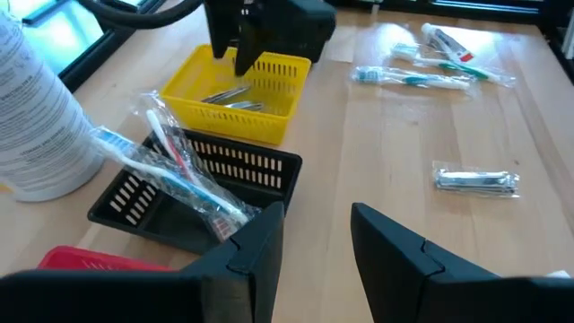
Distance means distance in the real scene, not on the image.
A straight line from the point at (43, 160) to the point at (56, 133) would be 1.1 inches long.
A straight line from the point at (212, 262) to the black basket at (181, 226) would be 9.5 inches long.
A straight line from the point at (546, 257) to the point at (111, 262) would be 14.9 inches long.
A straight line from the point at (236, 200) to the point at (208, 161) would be 2.8 inches long.
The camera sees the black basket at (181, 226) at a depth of 11.2 inches.
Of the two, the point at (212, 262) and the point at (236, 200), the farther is the point at (236, 200).
